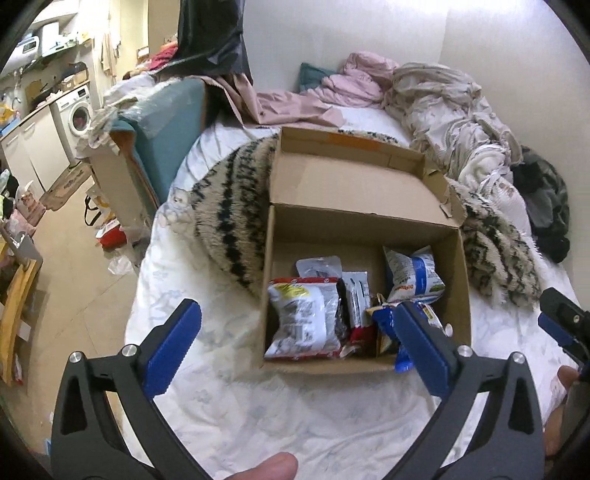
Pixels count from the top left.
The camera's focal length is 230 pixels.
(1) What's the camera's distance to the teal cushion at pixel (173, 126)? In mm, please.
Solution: Roughly 450mm.
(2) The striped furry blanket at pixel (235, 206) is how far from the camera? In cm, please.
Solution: Roughly 33.1cm.
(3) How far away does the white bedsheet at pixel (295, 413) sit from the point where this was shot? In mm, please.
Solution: Roughly 227mm.
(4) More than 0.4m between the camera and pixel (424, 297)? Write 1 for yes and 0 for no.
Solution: 0
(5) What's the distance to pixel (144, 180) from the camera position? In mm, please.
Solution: Roughly 389mm.
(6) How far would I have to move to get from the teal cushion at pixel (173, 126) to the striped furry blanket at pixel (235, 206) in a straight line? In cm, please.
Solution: Roughly 33.2cm.
